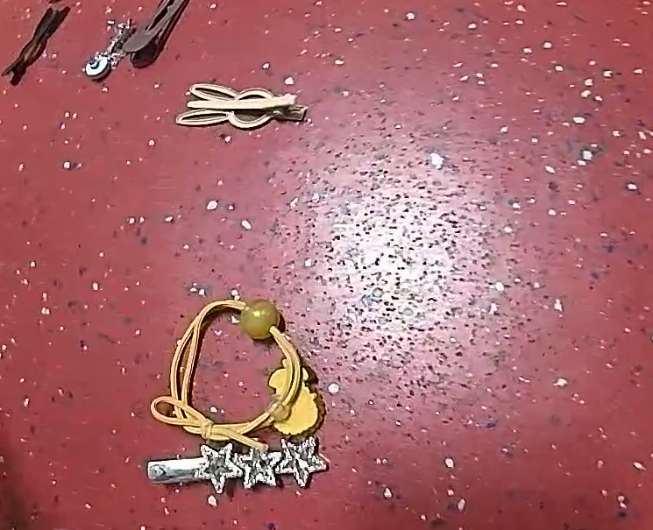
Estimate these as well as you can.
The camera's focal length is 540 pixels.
Which object, the silver star clip seen at <251, 463> or the surface at <233, 194>, has more distance to the camera?
A) the surface at <233, 194> B) the silver star clip seen at <251, 463>
Answer: A
distance from camera to the brown clip seen at <161, 23>?
A) 130 mm B) 39 mm C) 71 mm D) 239 mm
Answer: D
I'm trying to figure out if the surface at <518, 207> or the beige bunny clip seen at <242, 107> is closer to the camera. Which?
A) the beige bunny clip seen at <242, 107> B) the surface at <518, 207>
Answer: B
closer one? the silver charm seen at <105, 53> / the surface at <116, 439>
A) the surface at <116, 439> B) the silver charm seen at <105, 53>
Answer: A
Give me the depth of the surface at <586, 220>.
A) 177 mm B) 83 mm
Answer: A
